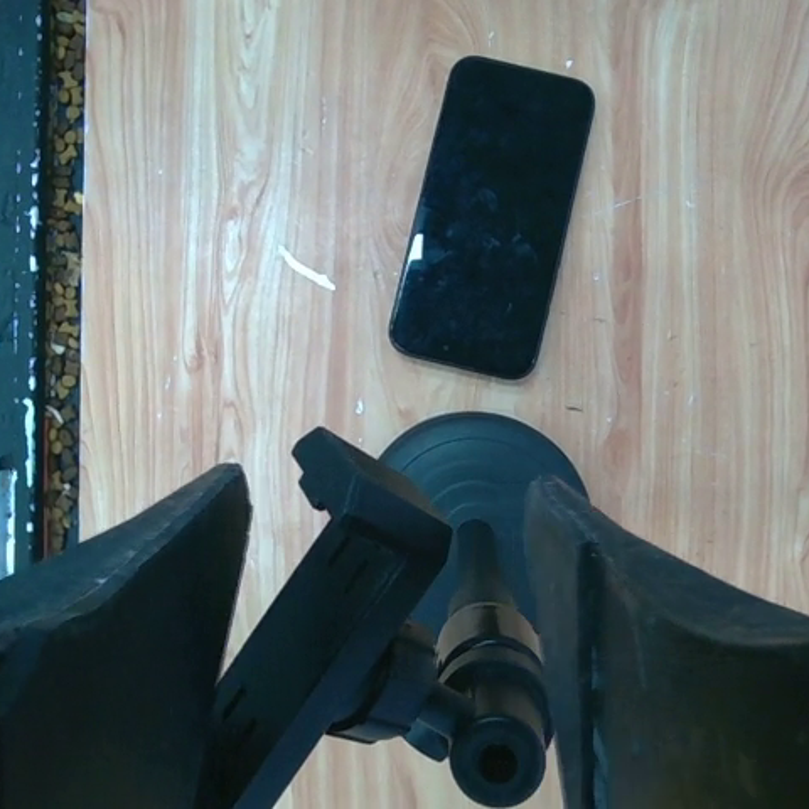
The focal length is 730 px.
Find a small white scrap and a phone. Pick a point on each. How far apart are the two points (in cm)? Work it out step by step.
Small white scrap: pixel (312, 277), depth ~ 35.1 cm
Phone: pixel (516, 110), depth ~ 34.3 cm
Difference in the image plane ~ 12.5 cm
Depth difference = 35.1 - 34.3 = 0.8 cm
Straight-line distance = sqrt(difference in the image plane**2 + depth difference**2) = sqrt(12.5**2 + 0.8**2) = 12.5 cm
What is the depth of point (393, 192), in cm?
35.0
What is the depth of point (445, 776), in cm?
35.0
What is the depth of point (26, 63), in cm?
35.3
